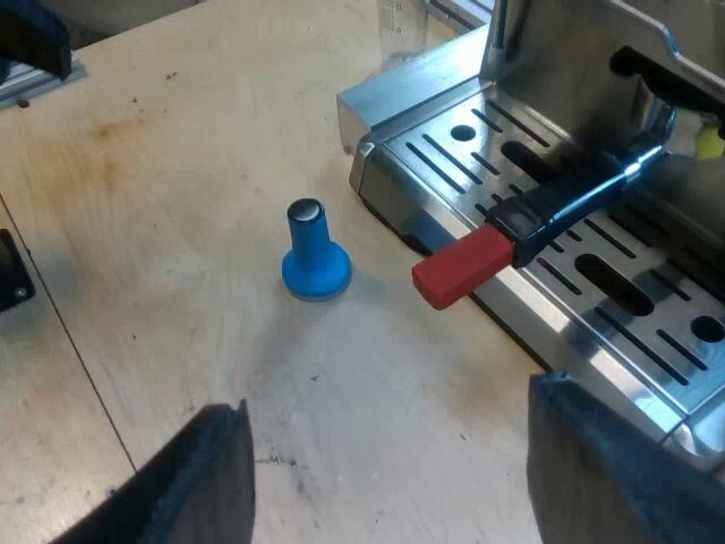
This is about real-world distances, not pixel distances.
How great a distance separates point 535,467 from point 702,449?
0.942ft

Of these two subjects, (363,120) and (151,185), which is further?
(151,185)

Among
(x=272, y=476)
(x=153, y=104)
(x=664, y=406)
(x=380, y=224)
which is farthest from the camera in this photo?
(x=153, y=104)

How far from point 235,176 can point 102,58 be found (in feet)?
0.765

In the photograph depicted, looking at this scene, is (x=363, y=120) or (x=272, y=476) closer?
(x=272, y=476)

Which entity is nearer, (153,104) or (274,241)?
(274,241)

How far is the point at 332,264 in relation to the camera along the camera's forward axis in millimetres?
492

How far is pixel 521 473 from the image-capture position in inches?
16.28

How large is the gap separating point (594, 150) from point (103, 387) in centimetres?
37.7

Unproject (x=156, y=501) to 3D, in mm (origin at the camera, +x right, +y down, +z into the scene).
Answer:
(-26, 26, 84)

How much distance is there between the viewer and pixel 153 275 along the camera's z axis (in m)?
0.521

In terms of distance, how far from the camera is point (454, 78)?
56.9cm

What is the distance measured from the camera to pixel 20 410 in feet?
1.498

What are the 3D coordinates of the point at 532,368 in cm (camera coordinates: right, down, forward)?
(10.5, 5.6, 45.6)

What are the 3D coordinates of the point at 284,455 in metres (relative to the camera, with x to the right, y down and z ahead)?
(-0.054, 0.106, 0.428)

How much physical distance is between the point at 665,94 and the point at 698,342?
144 millimetres

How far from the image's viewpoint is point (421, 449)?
0.426m

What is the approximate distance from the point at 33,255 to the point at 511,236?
39.2cm

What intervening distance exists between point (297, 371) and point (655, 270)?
0.779ft

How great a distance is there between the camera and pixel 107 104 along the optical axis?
650 millimetres

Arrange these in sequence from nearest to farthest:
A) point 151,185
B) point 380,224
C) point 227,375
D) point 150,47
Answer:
1. point 227,375
2. point 380,224
3. point 151,185
4. point 150,47

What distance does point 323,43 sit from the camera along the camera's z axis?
69.6cm

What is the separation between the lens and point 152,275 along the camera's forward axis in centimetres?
52.1
